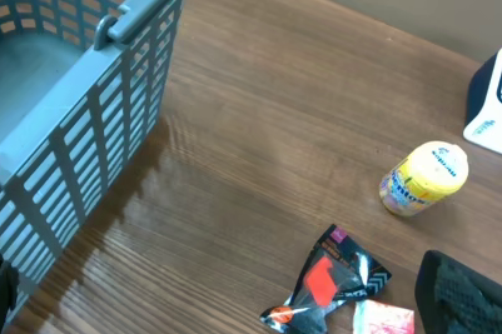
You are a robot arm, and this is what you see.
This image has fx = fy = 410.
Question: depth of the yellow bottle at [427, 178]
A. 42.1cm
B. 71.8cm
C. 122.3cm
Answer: A

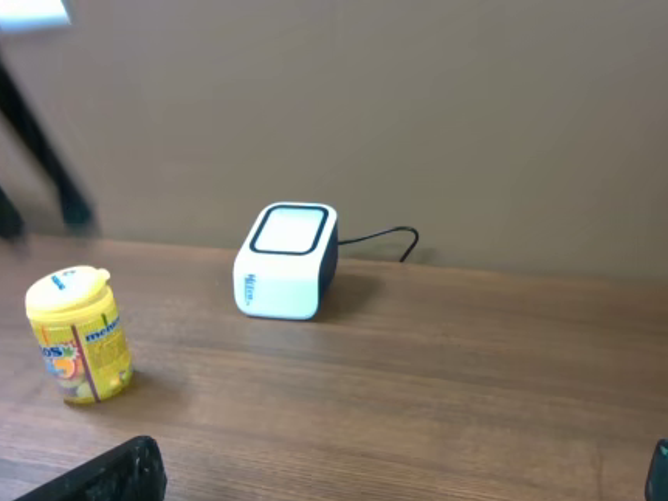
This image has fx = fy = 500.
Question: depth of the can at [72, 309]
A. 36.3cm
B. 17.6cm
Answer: A

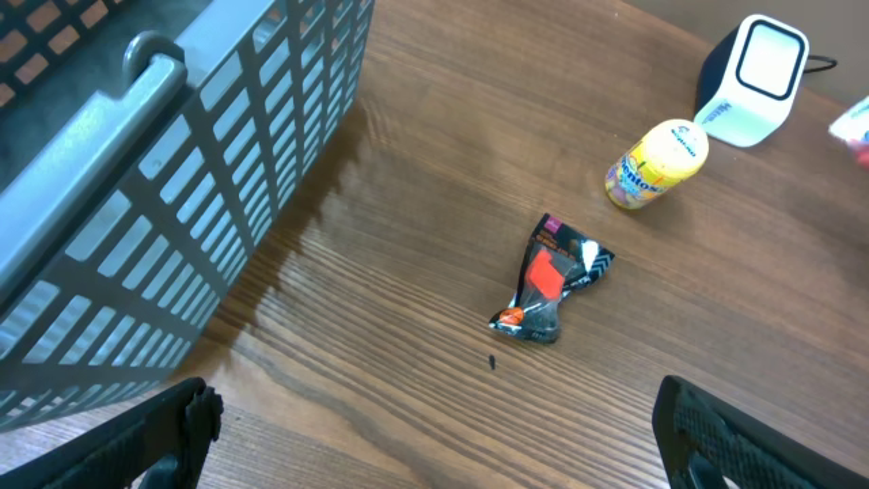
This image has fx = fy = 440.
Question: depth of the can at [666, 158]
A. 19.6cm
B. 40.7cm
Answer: B

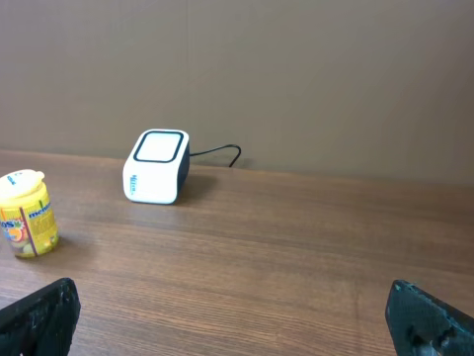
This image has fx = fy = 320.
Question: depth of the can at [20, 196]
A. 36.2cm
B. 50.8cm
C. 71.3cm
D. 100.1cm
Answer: A

